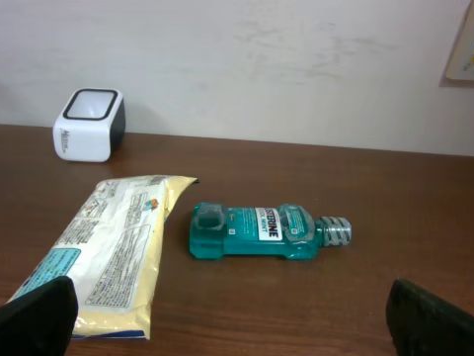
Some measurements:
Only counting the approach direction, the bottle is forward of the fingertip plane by 0.208m.
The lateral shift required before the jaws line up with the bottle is 0.048m to the right.
